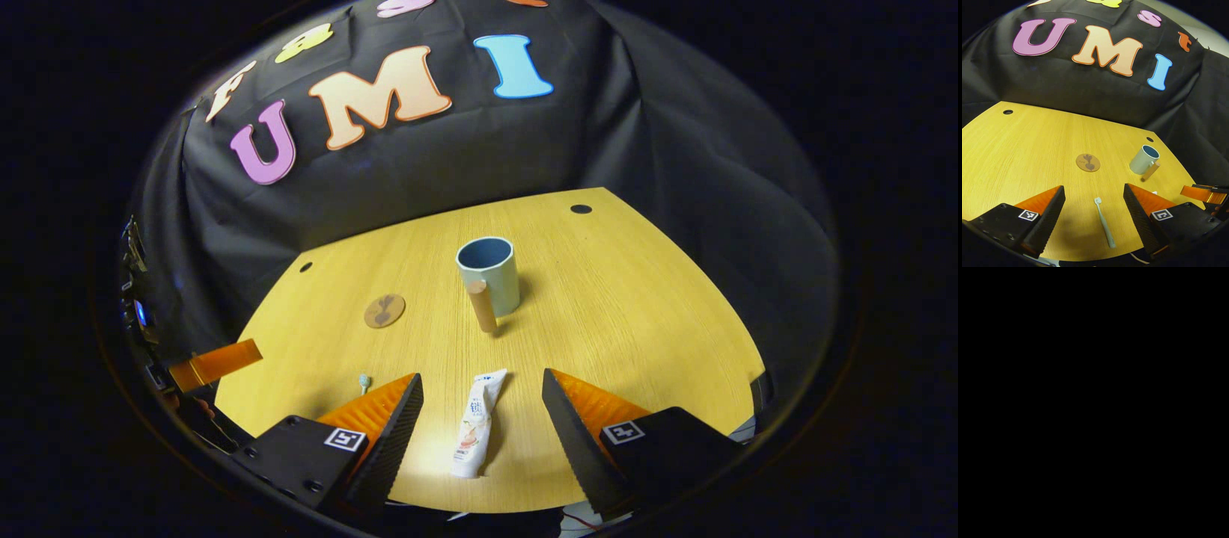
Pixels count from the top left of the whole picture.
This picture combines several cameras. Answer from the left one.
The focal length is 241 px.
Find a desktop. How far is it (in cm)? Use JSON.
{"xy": [636, 314], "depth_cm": 27.7}
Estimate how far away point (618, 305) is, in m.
0.297
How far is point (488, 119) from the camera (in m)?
0.512
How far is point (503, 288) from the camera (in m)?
0.305
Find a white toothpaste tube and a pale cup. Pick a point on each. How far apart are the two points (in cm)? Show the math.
White toothpaste tube: at (474, 423), depth: about 20.1 cm
Pale cup: at (488, 273), depth: about 28.4 cm
Offset in the image plane: about 17.2 cm
Depth offset = 28.4 - 20.1 = 8.3 cm
Straight-line distance = sqrt(offset in the image plane^2 + depth offset^2) = sqrt(17.2^2 + 8.3^2) = 19.1 cm
